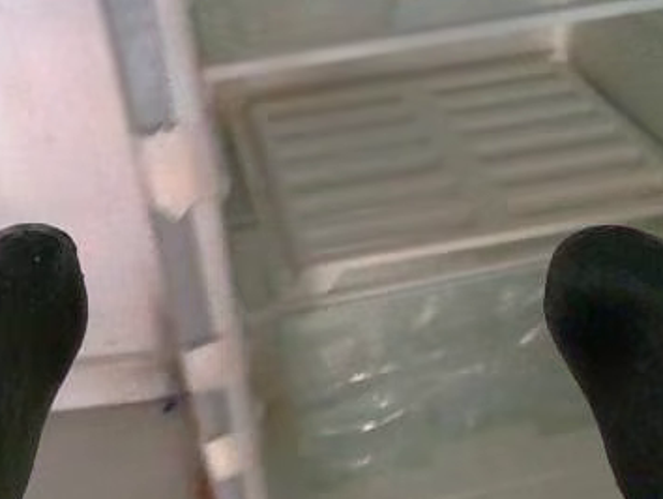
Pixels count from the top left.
Query: Could you check which is nearer to the camera, point (17, 346) or point (0, 190)?
Result: point (17, 346)
Query: From where this photo was taken, how far away is point (590, 362) in mm? Just the number.
Result: 97
Query: Point (154, 12) — depth in mm? Just the number.
Result: 280
Query: For this image, determine the depth of point (328, 47). I need it in mm. Just the number.
Result: 412
Query: Along the viewing direction, how far away is point (572, 102) in mm? Just the number.
Result: 644
Query: Find the distance between point (150, 182) and the camera. I need it in mm. Just the number.
Result: 323
Query: how far apart point (328, 47) and point (17, 346)
I need it in mm. Just the number.
Result: 354
